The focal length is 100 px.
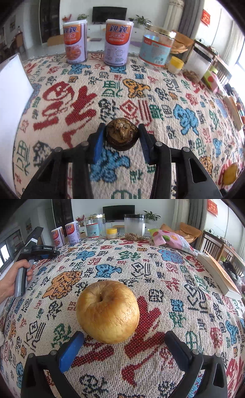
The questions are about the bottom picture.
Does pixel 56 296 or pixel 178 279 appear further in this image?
pixel 178 279

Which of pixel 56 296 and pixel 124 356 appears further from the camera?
pixel 56 296

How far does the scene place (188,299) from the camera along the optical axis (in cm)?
13.3

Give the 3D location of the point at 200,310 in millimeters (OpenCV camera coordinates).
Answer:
(134, 18, 125)

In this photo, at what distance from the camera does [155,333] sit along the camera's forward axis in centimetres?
10.8

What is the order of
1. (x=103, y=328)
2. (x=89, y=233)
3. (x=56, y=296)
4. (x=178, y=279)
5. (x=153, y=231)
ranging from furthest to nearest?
1. (x=89, y=233)
2. (x=153, y=231)
3. (x=178, y=279)
4. (x=56, y=296)
5. (x=103, y=328)

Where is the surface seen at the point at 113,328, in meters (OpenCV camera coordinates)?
(-0.007, 0.022, 0.069)

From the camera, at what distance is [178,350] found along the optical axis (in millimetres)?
66

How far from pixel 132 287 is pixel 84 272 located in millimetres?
115

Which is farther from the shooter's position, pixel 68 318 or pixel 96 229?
pixel 96 229

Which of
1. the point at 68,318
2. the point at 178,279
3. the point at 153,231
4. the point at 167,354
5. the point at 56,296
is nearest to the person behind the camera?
the point at 167,354

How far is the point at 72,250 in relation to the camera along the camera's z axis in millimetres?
305

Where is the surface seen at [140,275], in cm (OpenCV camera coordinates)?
(3.4, -4.5, 18.1)

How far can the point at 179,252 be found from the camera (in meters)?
0.279

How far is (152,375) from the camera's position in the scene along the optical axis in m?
0.075

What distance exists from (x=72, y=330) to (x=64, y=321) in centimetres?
2.3

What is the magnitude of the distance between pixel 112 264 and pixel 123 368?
0.641 feet

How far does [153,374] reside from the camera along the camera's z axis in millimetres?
75

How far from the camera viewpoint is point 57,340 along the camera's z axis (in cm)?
10.1

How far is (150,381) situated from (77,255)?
1.147 ft

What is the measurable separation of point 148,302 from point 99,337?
0.299 feet

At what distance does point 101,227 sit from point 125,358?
46.1 centimetres

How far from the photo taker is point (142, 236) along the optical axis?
32.3 centimetres
